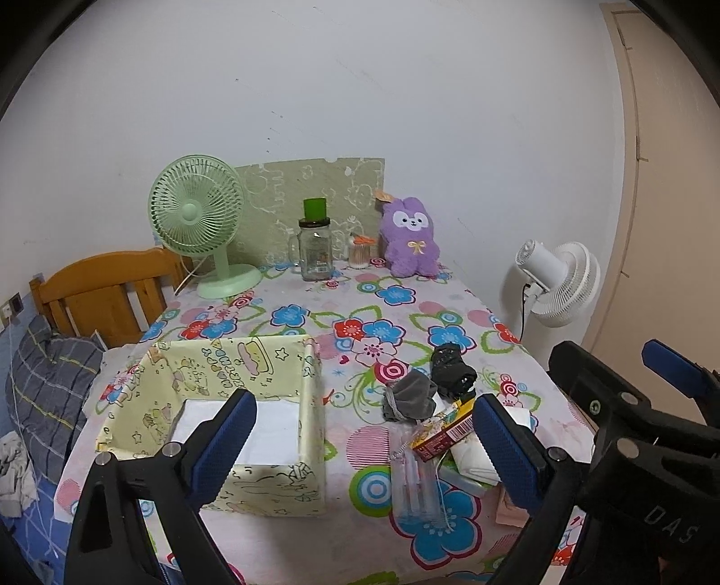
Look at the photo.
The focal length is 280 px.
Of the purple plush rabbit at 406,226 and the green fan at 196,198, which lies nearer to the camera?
The green fan

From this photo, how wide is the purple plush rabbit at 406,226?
11.8 cm

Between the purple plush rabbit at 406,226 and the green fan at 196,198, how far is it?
47.0 cm

